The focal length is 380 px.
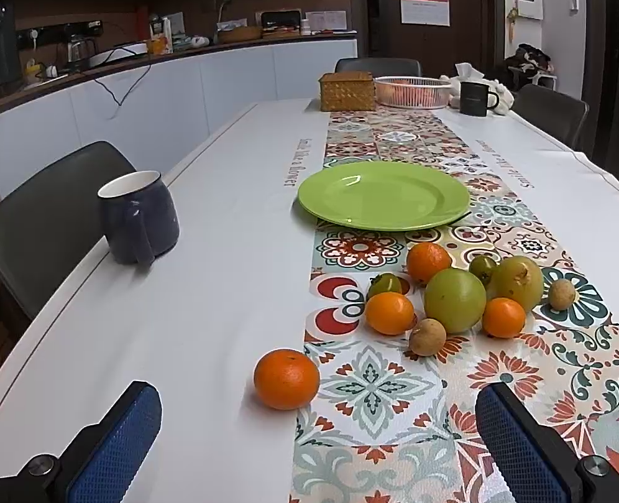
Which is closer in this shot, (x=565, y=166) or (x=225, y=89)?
(x=565, y=166)

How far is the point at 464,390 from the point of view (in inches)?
9.10

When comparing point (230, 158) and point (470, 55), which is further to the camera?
point (470, 55)

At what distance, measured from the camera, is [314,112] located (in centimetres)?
104.8

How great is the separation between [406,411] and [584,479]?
179 millimetres

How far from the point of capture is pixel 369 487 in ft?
0.595

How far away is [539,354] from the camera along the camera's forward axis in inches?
9.77

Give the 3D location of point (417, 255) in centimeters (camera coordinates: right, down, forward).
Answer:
(9.3, 0.3, 32.0)

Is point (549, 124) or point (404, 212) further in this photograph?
point (549, 124)

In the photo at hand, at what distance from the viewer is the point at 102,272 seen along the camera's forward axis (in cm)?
39.7

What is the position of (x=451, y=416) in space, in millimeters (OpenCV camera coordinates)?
(91, 104, 216)

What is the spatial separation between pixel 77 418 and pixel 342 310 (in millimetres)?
232

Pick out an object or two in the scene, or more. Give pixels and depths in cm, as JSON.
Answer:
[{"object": "wicker box", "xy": [347, 92], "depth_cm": 101.3}, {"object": "black mug", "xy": [475, 97], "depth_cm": 95.6}, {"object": "patterned runner", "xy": [385, 475], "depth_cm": 18.7}, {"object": "dark blue mug", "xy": [137, 218], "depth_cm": 35.6}, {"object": "white basket", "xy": [413, 90], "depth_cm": 102.0}, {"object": "green plate", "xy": [383, 194], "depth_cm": 49.9}]

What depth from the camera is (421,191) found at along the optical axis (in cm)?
50.1

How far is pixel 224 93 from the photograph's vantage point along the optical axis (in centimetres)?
204.1

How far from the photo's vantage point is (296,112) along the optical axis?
42.00 inches

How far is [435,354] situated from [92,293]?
1.126ft

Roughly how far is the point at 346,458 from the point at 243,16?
245.3 centimetres
